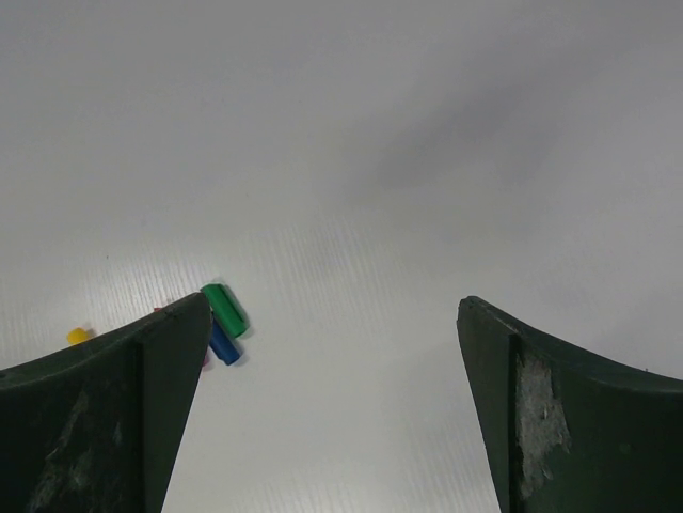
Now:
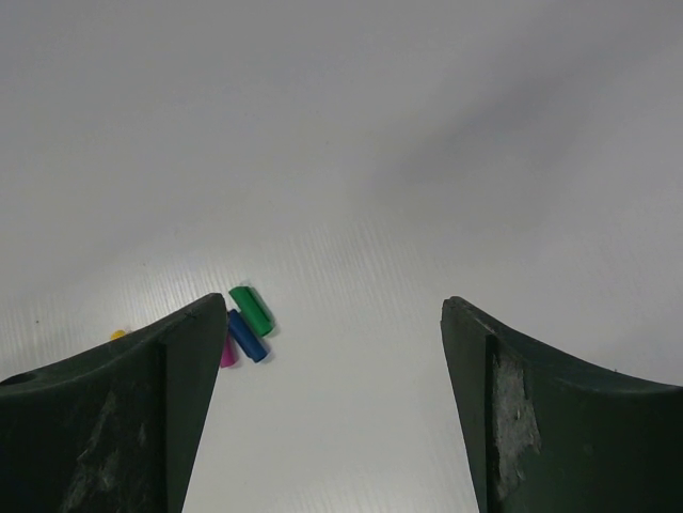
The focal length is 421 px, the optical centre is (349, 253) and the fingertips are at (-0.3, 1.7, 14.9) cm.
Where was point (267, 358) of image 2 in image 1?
[240, 360]
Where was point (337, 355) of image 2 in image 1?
[315, 358]
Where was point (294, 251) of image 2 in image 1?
[270, 247]
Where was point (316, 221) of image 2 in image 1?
[295, 217]
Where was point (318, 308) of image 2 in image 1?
[295, 308]
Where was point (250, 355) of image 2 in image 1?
[221, 357]
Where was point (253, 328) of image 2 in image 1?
[225, 328]
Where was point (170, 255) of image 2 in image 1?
[136, 248]
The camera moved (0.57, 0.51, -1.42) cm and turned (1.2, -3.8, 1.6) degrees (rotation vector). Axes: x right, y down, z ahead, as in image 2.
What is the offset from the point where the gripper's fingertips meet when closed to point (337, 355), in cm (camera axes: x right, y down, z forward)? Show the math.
In image 1: (315, 358)
Lens distortion: small
With the camera's turn undone = (315, 358) rotated by (-1.2, 3.8, -1.6) degrees = (346, 368)
Parallax in y = 368 - 355 = 13 px
Pixels from centre = 368 - 253 = 115 px
Depth = (focal length * move down - pixels from centre * move ahead) / parallax = (421 * 0.51 - 115 * (-1.42)) / 13 = (214.71 - (-163.3)) / 13 = 378.01 / 13 = 29.1 cm
Right of the camera = (x - centre x) * depth / focal length = (337 - 349) * 29.1 / 421 = -0.8 cm
Down from the camera = (y - centre y) * depth / focal length = (355 - 253) * 29.1 / 421 = 7.1 cm
From the fingertips = (right, down, depth) - fingertips = (-0.8, 7.1, 29.1) - (-0.3, 1.7, 14.9) = (-0.5, 5.4, 14.2) cm
Is that point where the fingertips would close? no
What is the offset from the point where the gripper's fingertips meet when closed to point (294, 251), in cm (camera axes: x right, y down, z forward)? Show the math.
In image 1: (270, 247)
Lens distortion: small
With the camera's turn undone = (270, 247) rotated by (-1.2, 3.8, -1.6) degrees = (299, 258)
Parallax in y = 258 - 251 = 7 px, too small to triangulate
Depth ~ 31.4 cm
Right of the camera = (x - centre x) * depth / focal length = (294 - 349) * 31.4 / 421 = -4.1 cm
Down from the camera = (y - centre y) * depth / focal length = (251 - 253) * 31.4 / 421 = -0.1 cm
From the fingertips = (right, down, depth) - fingertips = (-4.1, -0.1, 31.4) - (-0.3, 1.7, 14.9) = (-3.8, -1.8, 16.5) cm
Is that point where the fingertips would close? no
